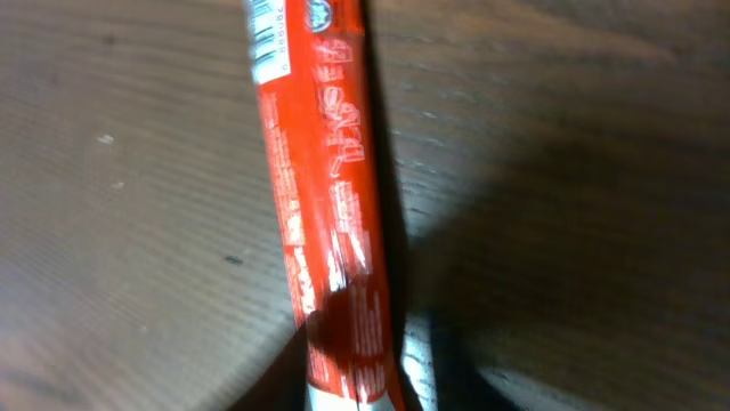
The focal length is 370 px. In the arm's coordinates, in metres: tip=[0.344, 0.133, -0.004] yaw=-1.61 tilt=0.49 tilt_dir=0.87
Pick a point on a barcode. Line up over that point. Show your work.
Barcode: at (267, 27)
Where the gripper would land: (360, 339)
Offset right in the image ≈ -0.023 m
Offset up in the image ≈ 0.077 m
Image right, in the arm's axes = (cos(yaw), sin(yaw)) = (cos(-1.61), sin(-1.61)) = (-0.039, -0.999)
Image up, in the arm's axes = (-sin(yaw), cos(yaw)) = (0.999, -0.039)
Move = offset right × image right + offset up × image up = -0.023 × (-0.039, -0.999) + 0.077 × (0.999, -0.039) = (0.078, 0.020) m
Goal = tip + move = (0.344, 0.133) + (0.078, 0.020) = (0.422, 0.153) m
Length of the move = √(0.078² + 0.020²) = 0.081 m
Already lined up (within 0.02 m)? 0.081 ≥ 0.02, so no
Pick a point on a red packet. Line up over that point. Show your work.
Red packet: at (308, 33)
Where the gripper would land: (360, 339)
Offset right in the image ≈ -0.011 m
Offset up in the image ≈ 0.075 m
Image right, in the arm's axes = (cos(yaw), sin(yaw)) = (cos(-1.61), sin(-1.61)) = (-0.039, -0.999)
Image up, in the arm's axes = (-sin(yaw), cos(yaw)) = (0.999, -0.039)
Move = offset right × image right + offset up × image up = -0.011 × (-0.039, -0.999) + 0.075 × (0.999, -0.039) = (0.075, 0.008) m
Goal = tip + move = (0.344, 0.133) + (0.075, 0.008) = (0.419, 0.141) m
Length of the move = √(0.075² + 0.008²) = 0.075 m
Already lined up (within 0.02 m)? 0.075 ≥ 0.02, so no
